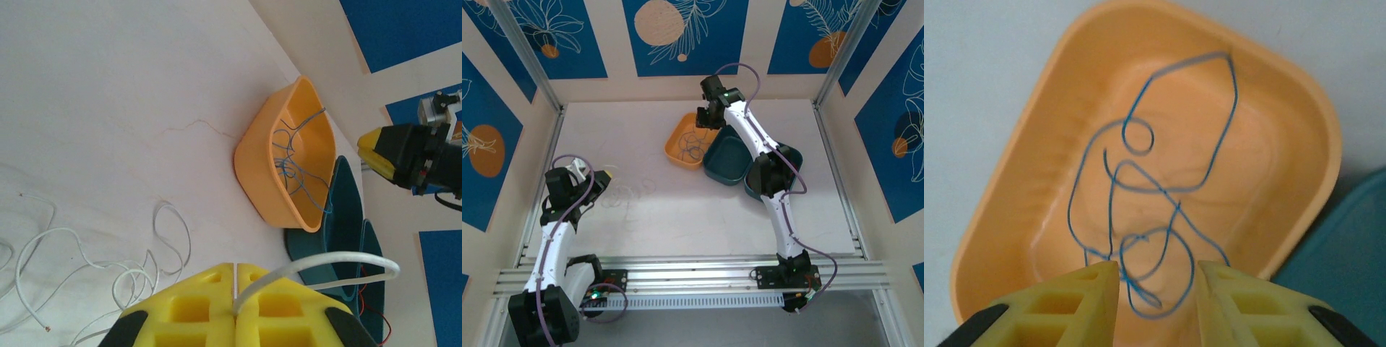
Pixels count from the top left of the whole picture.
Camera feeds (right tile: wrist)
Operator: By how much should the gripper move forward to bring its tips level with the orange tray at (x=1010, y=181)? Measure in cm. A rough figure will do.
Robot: Roughly 9cm ahead of the tips.
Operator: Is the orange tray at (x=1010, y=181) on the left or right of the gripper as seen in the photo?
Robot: For the orange tray at (x=1010, y=181), it's left.
